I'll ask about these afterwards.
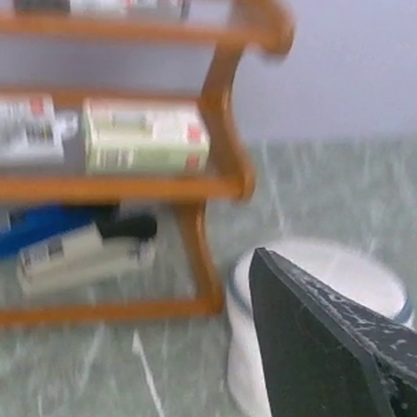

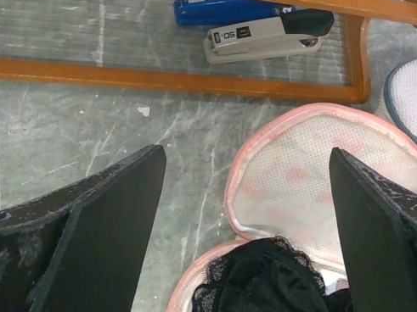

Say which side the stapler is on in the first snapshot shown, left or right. left
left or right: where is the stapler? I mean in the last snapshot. right
